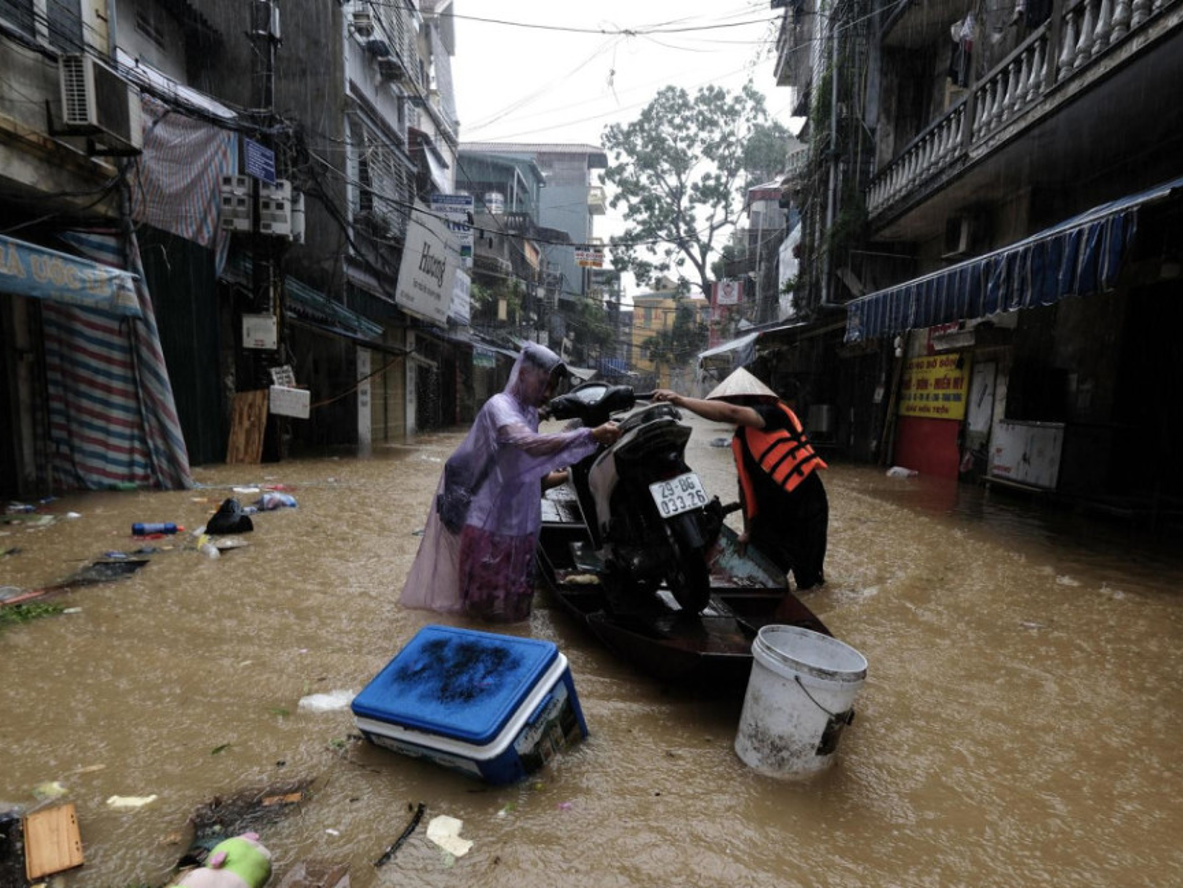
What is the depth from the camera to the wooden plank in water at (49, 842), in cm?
173.2
